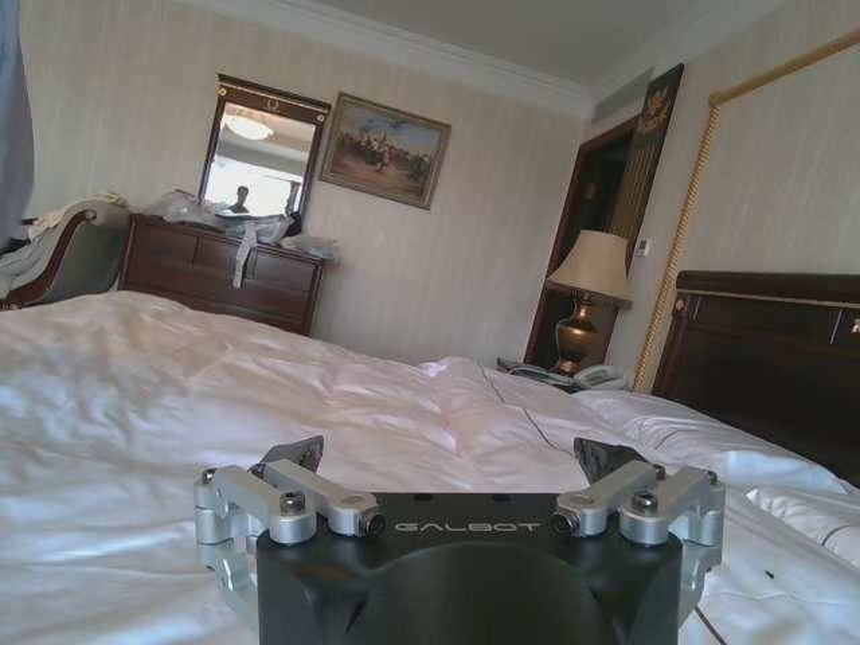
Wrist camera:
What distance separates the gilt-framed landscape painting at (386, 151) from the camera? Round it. Looks like 146 in.
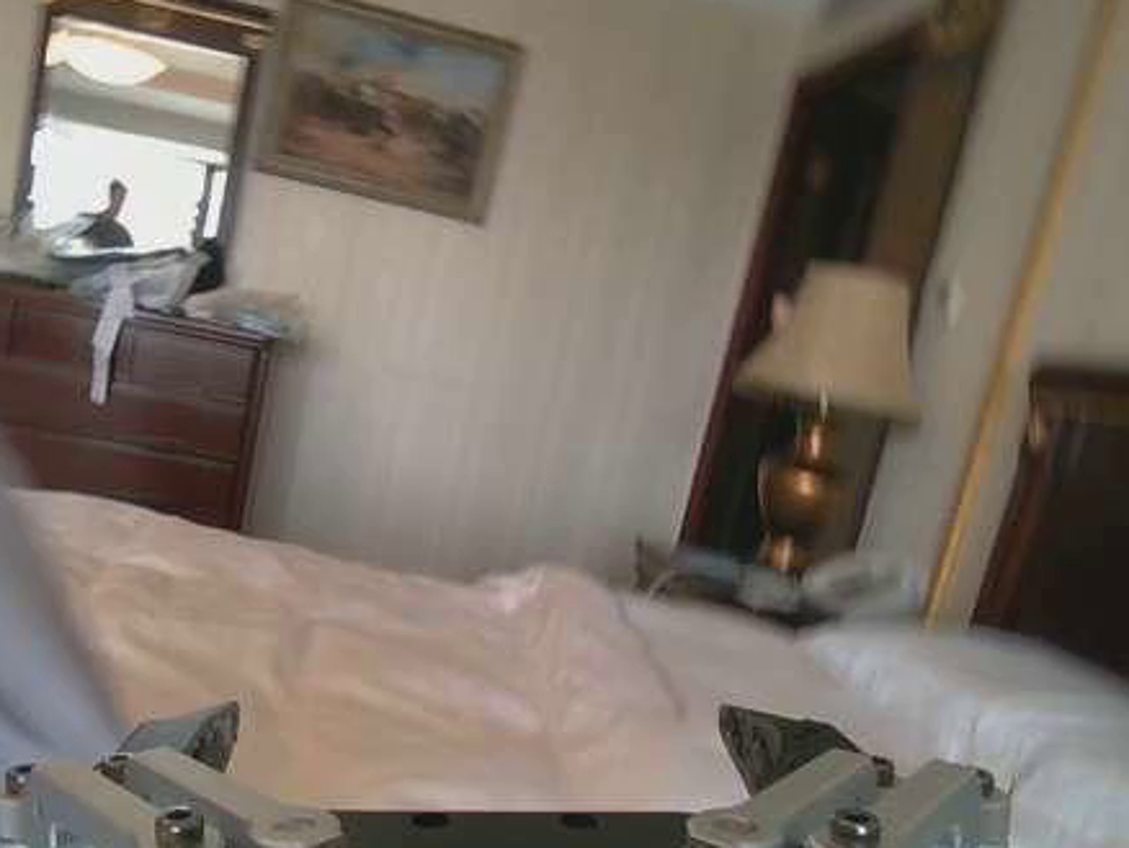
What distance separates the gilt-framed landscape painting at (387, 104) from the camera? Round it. Looks like 135 in.
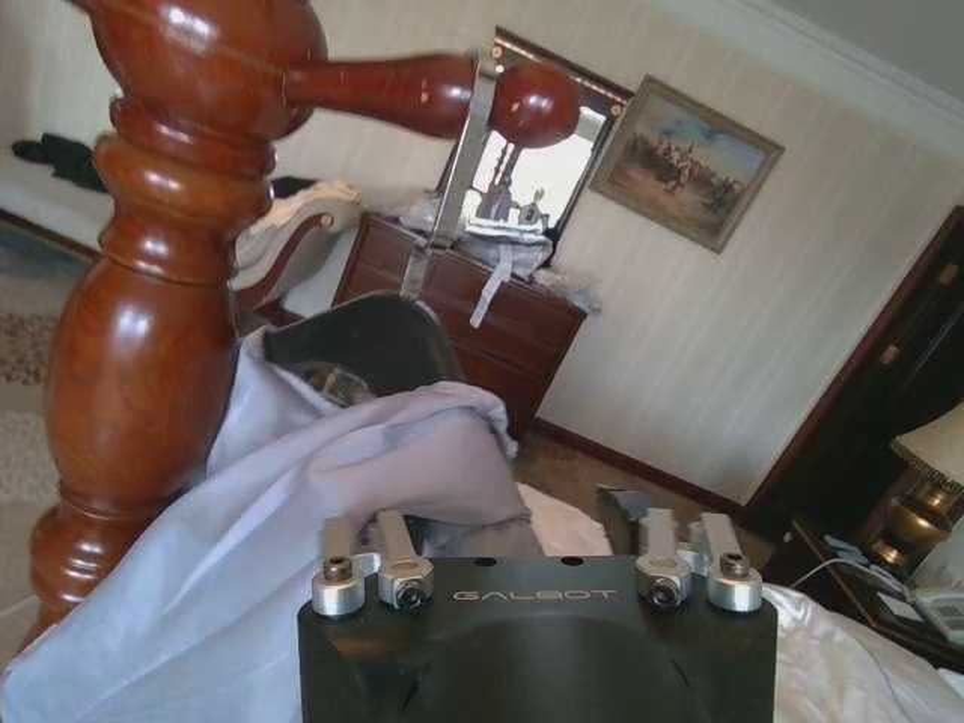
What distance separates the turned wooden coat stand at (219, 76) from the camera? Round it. Looks like 9 in.
